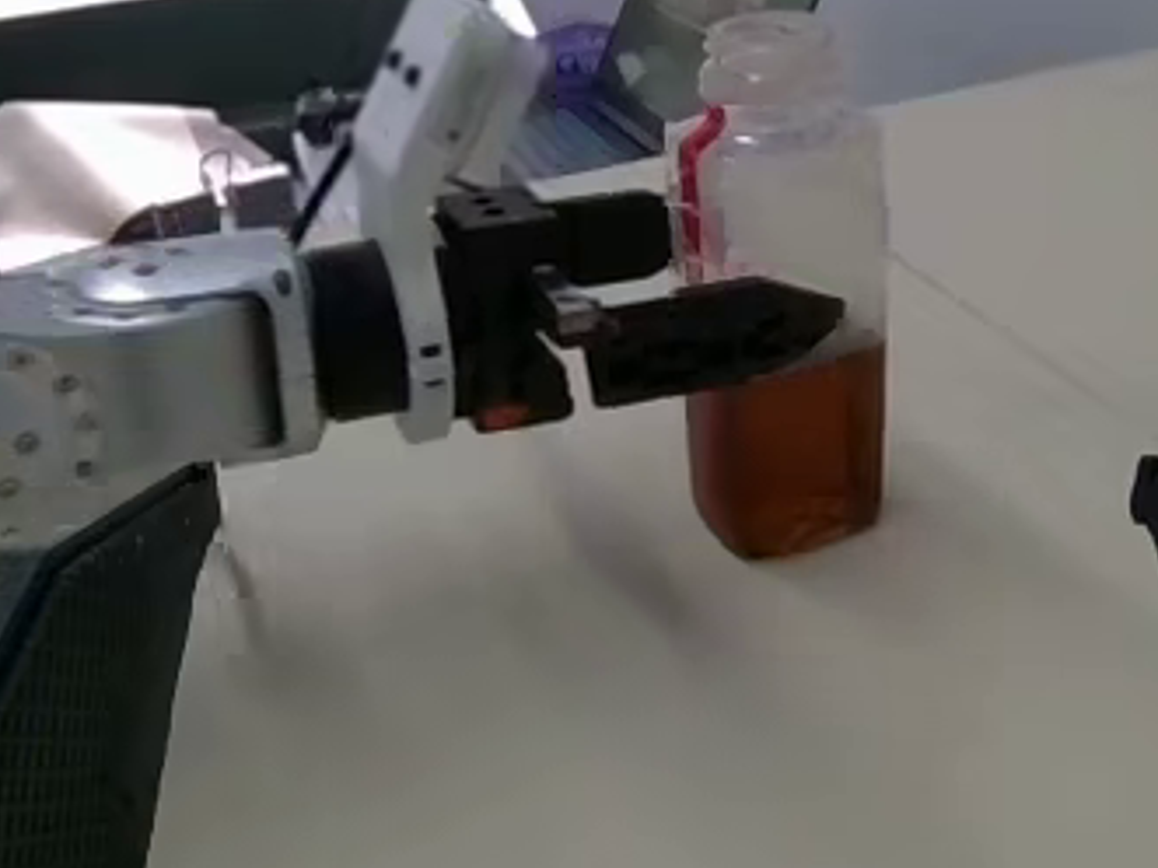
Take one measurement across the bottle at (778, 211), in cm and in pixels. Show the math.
Real size ≈ 15.9 cm
Opposite edges: (764, 14), (804, 552)
Apparent size = sqrt((804 - 764)^2 + (552 - 14)^2) = 539 px
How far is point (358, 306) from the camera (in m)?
0.344
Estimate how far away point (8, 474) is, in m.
0.310
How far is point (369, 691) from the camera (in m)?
0.382
